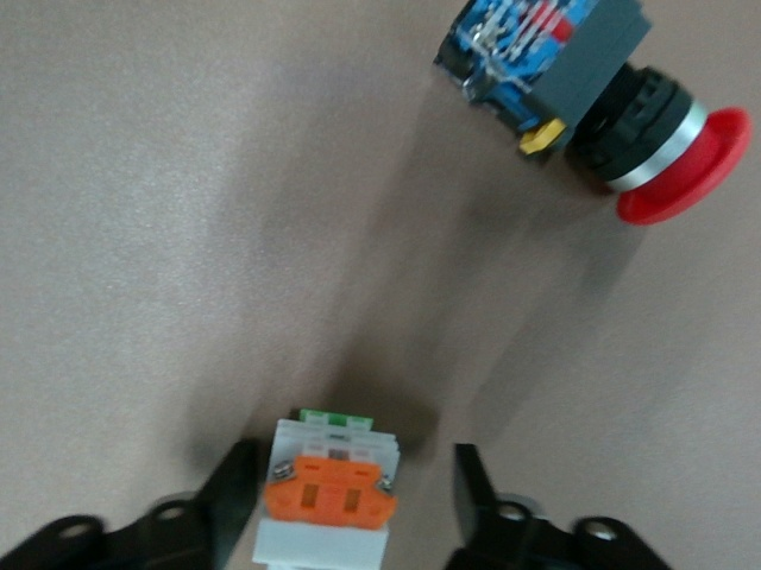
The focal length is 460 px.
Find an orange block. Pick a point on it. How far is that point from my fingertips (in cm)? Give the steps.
Where the fingertips would meet: pixel (355, 464), depth ≈ 16.4 cm
Orange block: pixel (328, 492), depth ≈ 12.8 cm
Forward = object depth - fingertip depth = 12.8 - 16.4 = -3.6 cm
Right of the fingertips ≈ -0.5 cm
Down from the fingertips ≈ -0.6 cm
Total distance = √(forward² + right² + down²) = √((-3.6)² + (-0.5)² + (-0.6)²) = 3.7 cm
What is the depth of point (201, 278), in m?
0.140
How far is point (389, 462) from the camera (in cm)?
13.5
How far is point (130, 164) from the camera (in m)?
0.132
